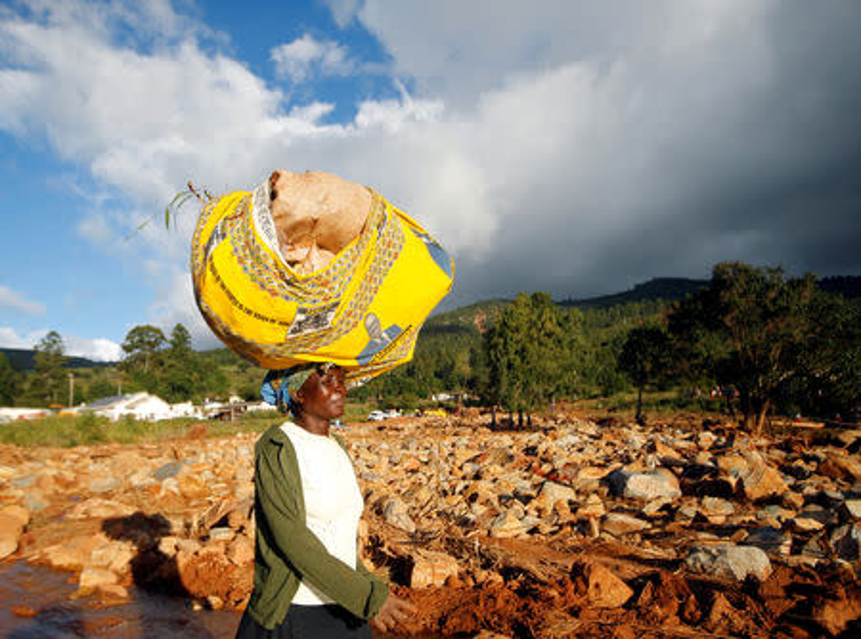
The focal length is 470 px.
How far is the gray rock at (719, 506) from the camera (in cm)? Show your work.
Edge pixels: (700, 505), (734, 509)
True size: about 41.4 cm
Size in the image = sqrt((734 - 700)^2 + (509 - 505)^2) = 34 px
Distance = focal length * true size / size in the image = 470 * 41.4 / 34 = 572.3 cm
